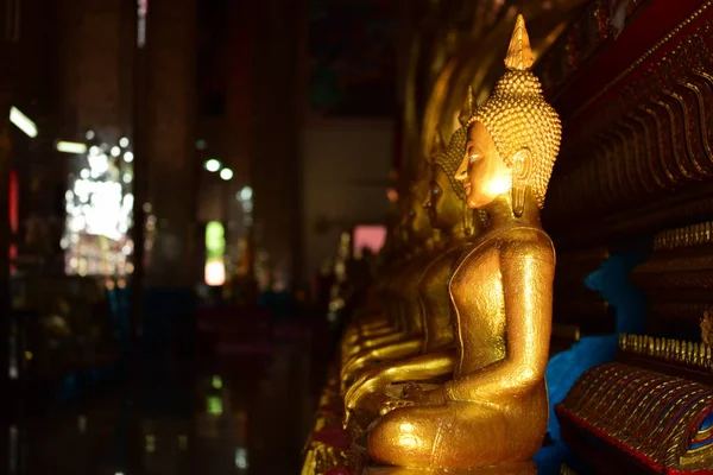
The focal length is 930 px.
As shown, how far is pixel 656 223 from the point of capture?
2709 mm

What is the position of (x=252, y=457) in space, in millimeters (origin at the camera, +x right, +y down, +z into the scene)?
(-528, 1120, 4734)

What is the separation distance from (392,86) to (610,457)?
2146 cm

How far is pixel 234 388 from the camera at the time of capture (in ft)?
26.2

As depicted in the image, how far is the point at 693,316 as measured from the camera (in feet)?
7.94

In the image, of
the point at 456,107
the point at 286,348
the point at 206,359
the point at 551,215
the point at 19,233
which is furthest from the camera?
the point at 286,348

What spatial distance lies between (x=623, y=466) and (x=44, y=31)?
6.62 metres

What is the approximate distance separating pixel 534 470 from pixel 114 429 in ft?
13.9

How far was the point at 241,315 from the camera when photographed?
48.8 ft

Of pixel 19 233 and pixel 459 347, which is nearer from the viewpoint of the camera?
pixel 459 347

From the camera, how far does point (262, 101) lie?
20.9 m

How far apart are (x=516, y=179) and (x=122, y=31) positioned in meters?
7.47

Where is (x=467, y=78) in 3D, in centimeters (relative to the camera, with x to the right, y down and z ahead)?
(72, -102, 602)

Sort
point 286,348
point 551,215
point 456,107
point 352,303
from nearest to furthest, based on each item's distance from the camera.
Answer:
1. point 551,215
2. point 456,107
3. point 352,303
4. point 286,348

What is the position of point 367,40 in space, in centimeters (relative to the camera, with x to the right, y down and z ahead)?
(29, -504, 2388)

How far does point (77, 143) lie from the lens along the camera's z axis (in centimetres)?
843

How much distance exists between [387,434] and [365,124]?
71.4ft

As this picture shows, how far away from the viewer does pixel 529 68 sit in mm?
2271

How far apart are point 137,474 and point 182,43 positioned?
7.89 meters

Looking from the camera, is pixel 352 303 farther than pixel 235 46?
No

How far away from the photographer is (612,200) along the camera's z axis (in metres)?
3.09

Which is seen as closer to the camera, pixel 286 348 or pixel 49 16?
pixel 49 16

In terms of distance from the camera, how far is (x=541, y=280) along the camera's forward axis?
2.01 m
